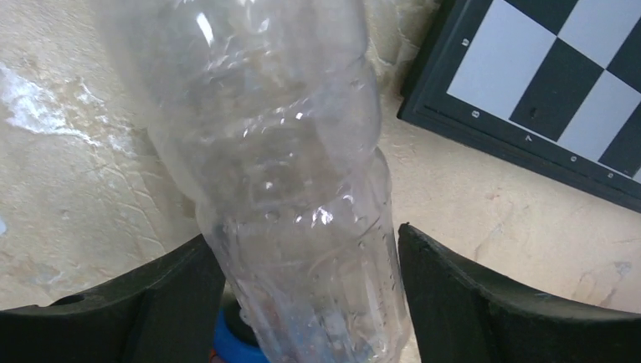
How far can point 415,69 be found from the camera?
0.442ft

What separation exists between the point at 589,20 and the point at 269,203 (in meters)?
0.144

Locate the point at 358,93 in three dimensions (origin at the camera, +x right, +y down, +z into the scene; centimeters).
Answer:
(1.3, -3.1, 12.7)

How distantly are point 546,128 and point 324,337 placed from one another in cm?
13.2

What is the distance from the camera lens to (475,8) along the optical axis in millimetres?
127

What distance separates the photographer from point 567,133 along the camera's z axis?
168 mm

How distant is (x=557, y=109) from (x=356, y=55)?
0.322ft

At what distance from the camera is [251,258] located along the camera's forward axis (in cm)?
11.9

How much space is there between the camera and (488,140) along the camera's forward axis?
154 millimetres

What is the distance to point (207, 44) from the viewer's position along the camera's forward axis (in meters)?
0.105

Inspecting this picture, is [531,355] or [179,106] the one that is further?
[179,106]

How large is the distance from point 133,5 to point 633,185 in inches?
10.12

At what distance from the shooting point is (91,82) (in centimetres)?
11.7

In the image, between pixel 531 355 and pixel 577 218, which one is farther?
pixel 577 218

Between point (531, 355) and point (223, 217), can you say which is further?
point (223, 217)

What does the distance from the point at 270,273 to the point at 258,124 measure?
4.9 centimetres

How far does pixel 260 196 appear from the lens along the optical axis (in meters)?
0.113

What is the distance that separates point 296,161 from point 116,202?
7.5cm

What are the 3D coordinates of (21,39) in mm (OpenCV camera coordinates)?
(-89, -42, 107)

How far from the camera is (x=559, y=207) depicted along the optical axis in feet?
0.736

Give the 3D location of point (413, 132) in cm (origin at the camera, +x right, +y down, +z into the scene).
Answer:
(4.2, -2.2, 16.6)

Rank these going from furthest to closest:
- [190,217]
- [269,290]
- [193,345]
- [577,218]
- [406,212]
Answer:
[577,218]
[406,212]
[190,217]
[269,290]
[193,345]

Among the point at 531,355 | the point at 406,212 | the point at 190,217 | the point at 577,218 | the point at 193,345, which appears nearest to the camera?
the point at 531,355
